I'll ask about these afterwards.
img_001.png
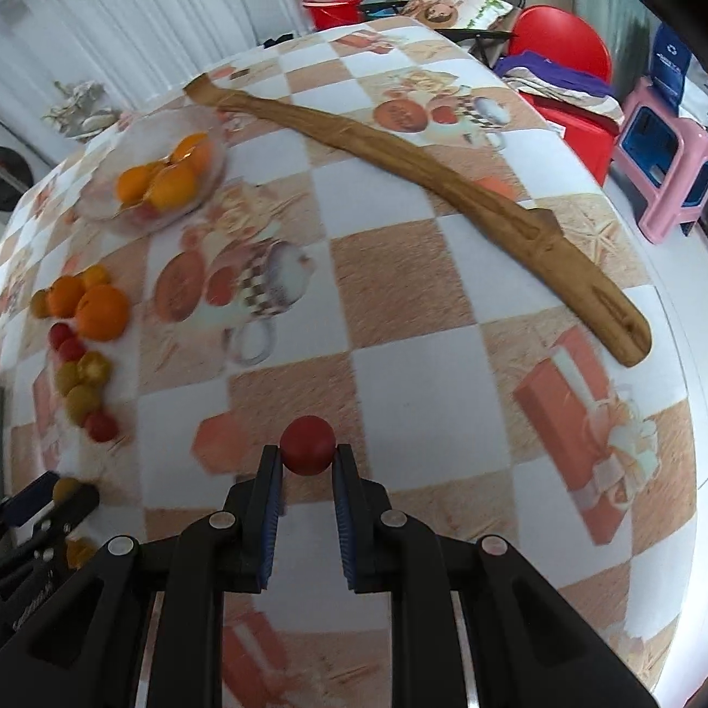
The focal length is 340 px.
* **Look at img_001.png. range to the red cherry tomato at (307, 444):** 11.3 cm.
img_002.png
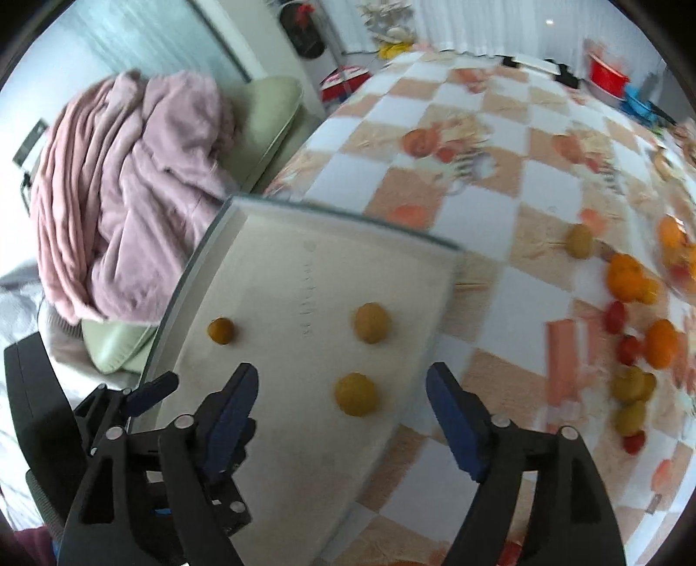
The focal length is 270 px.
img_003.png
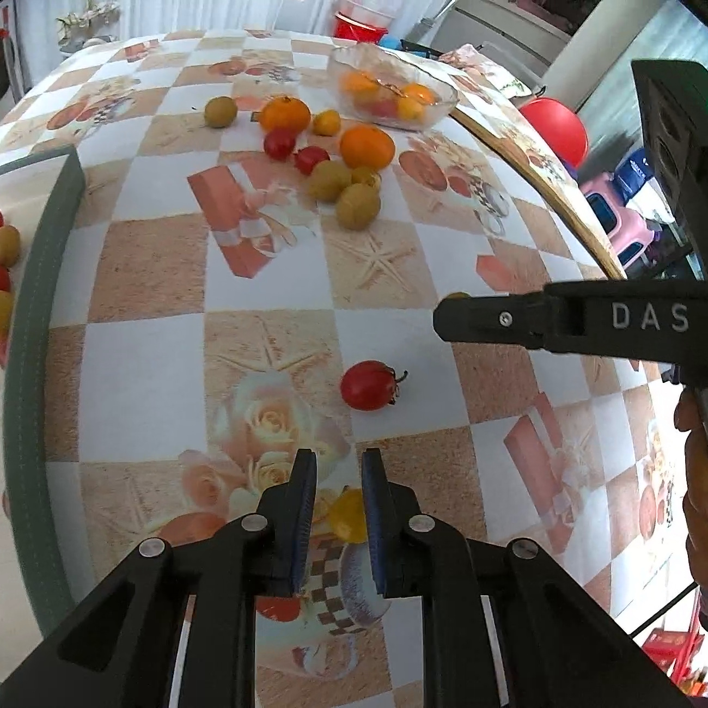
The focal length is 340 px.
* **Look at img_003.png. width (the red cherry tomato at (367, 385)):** 2.6 cm.
